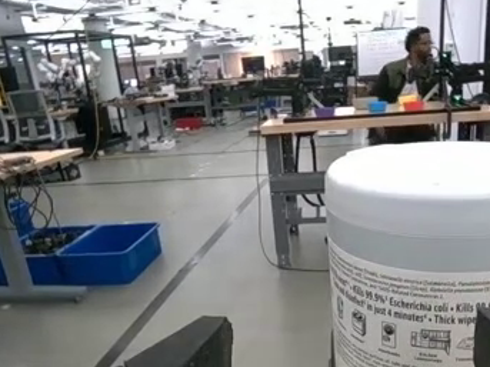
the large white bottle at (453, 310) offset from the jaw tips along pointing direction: 5.6cm.
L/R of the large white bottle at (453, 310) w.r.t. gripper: Right.
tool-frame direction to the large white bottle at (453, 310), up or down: Down.
